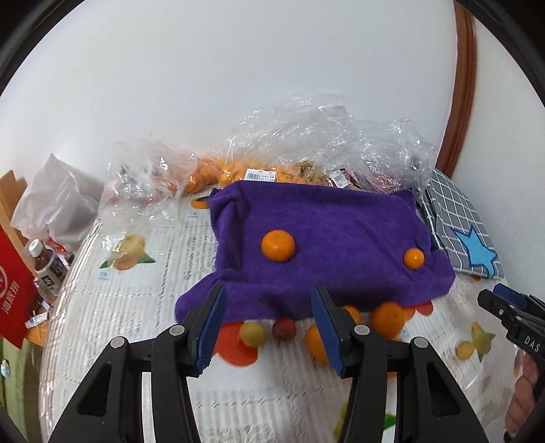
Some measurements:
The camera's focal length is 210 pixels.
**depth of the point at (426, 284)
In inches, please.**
Approximately 8.1in

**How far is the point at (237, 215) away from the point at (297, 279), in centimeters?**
Approximately 12.3cm

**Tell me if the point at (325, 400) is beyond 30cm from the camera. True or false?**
False

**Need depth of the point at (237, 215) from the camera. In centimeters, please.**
Approximately 29.2cm

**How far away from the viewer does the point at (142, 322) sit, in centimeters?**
Approximately 18.1cm

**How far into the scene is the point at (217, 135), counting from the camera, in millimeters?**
Approximately 406mm

